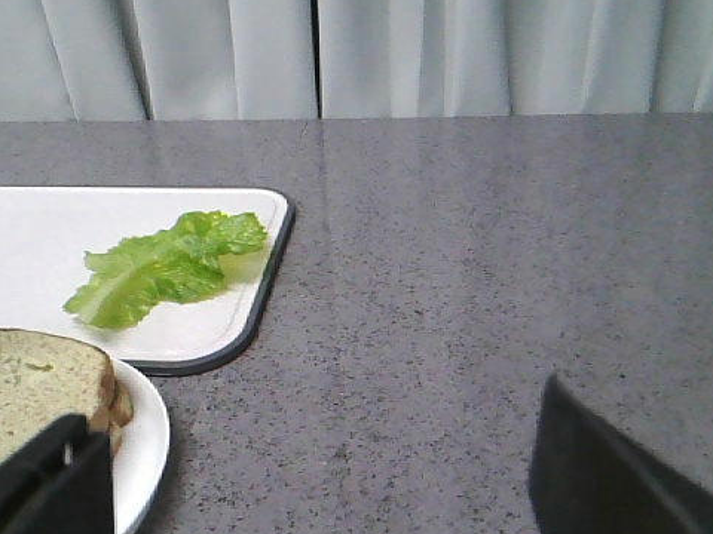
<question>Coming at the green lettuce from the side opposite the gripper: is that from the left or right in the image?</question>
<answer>Left</answer>
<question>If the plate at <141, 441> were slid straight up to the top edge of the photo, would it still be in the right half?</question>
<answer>No</answer>
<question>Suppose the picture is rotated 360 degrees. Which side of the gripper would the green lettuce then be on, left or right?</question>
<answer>Left</answer>
